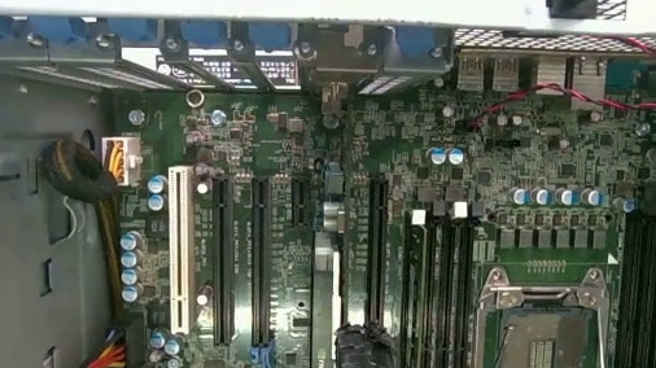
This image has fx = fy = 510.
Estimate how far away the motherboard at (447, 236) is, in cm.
27.5
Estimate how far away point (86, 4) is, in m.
0.113
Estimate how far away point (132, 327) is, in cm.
25.6
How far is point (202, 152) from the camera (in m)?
0.264
